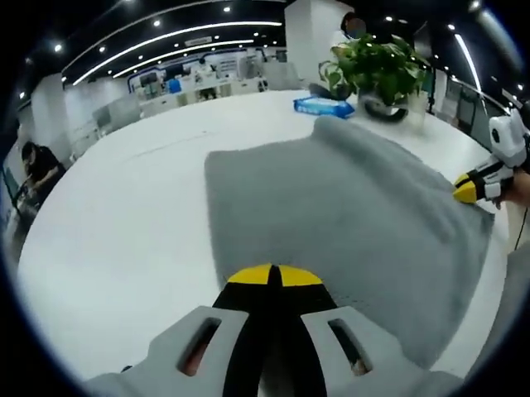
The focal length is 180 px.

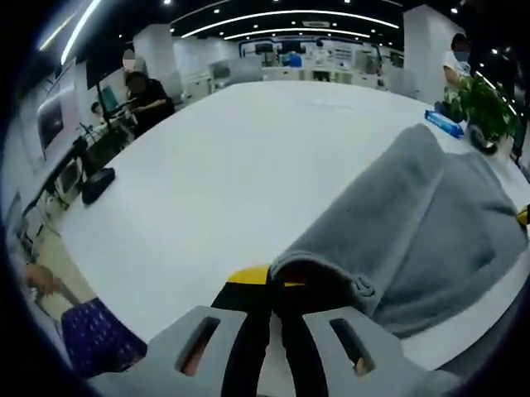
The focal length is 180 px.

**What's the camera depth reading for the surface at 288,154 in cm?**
Close to 25.5cm.

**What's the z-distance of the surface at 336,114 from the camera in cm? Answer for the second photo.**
Estimated at 39.2cm.

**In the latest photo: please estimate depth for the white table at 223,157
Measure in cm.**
Somewhere near 26.6cm.

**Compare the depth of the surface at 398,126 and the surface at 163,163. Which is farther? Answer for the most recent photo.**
The surface at 398,126 is further away.

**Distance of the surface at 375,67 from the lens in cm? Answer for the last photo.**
The surface at 375,67 sits about 229.8cm away.

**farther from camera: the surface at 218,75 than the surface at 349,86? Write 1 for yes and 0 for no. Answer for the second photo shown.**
1

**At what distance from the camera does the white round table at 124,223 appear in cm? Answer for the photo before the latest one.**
Roughly 16.0cm from the viewpoint.

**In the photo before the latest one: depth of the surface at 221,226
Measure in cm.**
Around 15.8cm.

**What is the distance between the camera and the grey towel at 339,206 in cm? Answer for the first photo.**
Roughly 16.0cm from the viewpoint.

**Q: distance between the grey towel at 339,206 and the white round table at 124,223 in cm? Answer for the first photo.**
25.1cm

